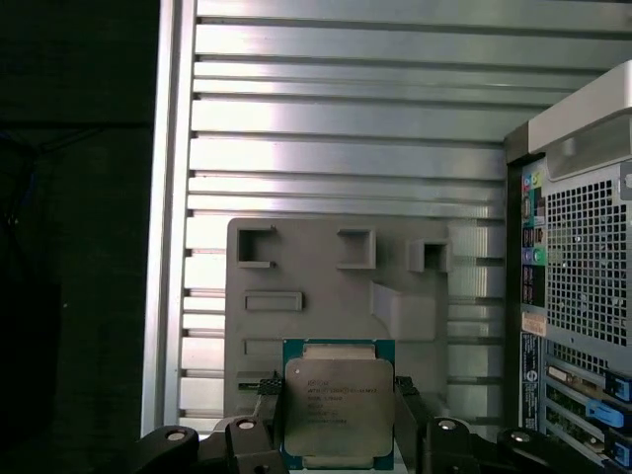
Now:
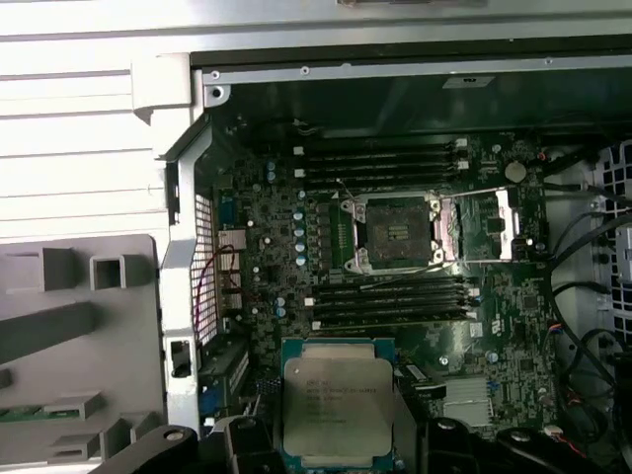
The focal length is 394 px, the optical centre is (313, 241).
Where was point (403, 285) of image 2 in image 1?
out of view
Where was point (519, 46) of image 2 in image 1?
out of view
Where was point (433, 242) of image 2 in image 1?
out of view
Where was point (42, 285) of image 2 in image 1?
[373, 262]
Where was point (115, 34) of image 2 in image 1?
[419, 26]
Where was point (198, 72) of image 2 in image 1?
out of view
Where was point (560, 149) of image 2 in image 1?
out of view
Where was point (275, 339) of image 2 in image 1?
hidden
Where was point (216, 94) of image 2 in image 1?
out of view
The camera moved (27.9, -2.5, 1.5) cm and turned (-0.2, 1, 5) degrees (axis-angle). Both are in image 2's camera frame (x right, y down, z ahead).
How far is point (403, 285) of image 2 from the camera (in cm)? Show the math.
Same point in image 1: out of view, so can't triangulate
Estimated depth ~ 36.1 cm
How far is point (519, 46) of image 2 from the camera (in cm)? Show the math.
Same point in image 1: out of view, so can't triangulate
Estimated depth ~ 21.8 cm
